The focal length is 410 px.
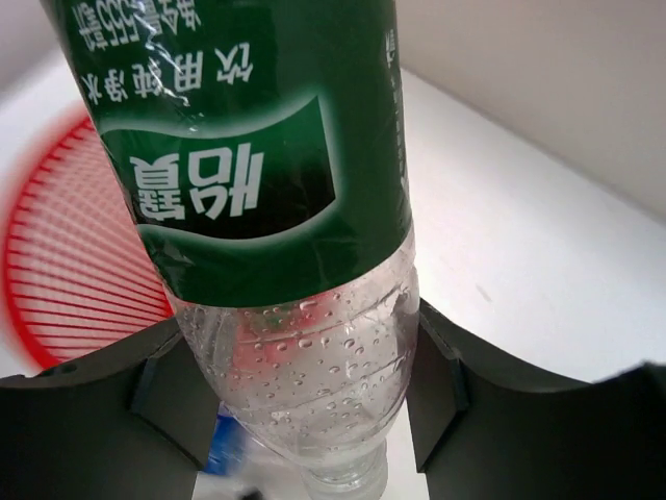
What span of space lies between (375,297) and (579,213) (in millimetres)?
559

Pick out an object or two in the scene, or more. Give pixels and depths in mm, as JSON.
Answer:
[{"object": "bottle", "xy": [276, 188], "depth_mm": 72}]

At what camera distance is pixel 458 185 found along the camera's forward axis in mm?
563

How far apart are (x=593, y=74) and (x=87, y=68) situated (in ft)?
1.971

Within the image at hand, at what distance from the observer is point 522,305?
1.608 ft

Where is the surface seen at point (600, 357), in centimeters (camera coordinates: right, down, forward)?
(30.8, 11.7, 46.5)

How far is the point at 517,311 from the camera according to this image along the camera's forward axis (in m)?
0.487

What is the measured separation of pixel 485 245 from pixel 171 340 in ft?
1.621

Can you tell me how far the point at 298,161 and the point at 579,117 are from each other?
24.13 inches

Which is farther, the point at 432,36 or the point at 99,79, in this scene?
the point at 432,36

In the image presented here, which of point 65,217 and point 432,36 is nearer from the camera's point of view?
point 65,217

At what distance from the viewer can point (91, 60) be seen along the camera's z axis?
6.5cm

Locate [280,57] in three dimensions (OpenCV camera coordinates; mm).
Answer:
(-8, -31, 64)

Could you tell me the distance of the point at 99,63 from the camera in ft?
0.213

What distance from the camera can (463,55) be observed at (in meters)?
0.586

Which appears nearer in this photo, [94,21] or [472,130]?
[94,21]

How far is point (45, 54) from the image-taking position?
25.25 inches

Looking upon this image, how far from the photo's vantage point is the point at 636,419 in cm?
3.1
